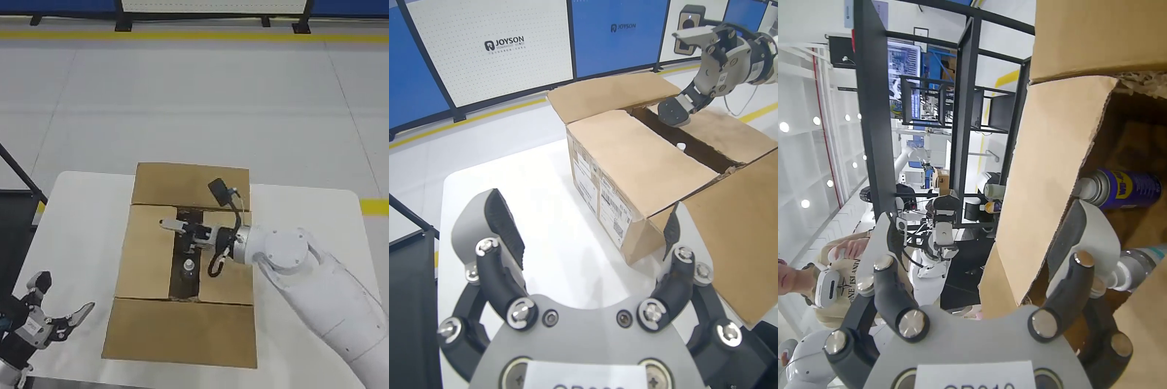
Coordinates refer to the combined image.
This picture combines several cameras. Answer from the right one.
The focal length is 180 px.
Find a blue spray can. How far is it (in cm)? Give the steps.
Pixel: (1128, 188)
Edges: (1118, 208), (1121, 170)
Span in pixels = √((1121 - 1118)² + (208 - 170)²) = 38 px
True span ≈ 4.2 cm
Distance from the camera = focal length · true span / span in pixels = 180 · 4.2 / 38 = 19.9 cm
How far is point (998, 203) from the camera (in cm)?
90.4
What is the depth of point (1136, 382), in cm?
8.6
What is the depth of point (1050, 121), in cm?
15.7
